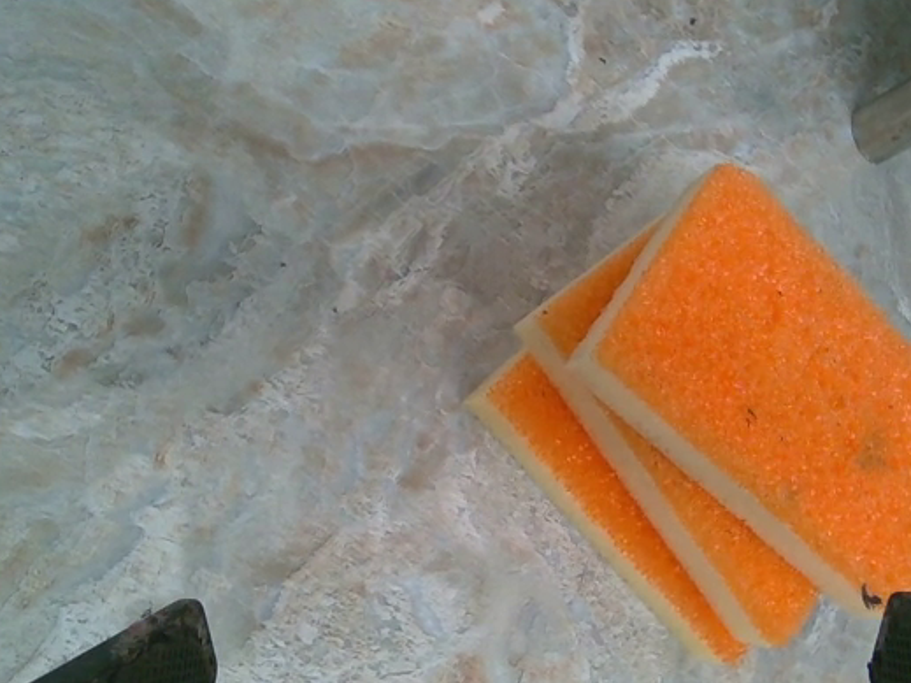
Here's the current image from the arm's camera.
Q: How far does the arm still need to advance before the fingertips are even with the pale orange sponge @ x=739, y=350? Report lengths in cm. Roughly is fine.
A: around 9 cm
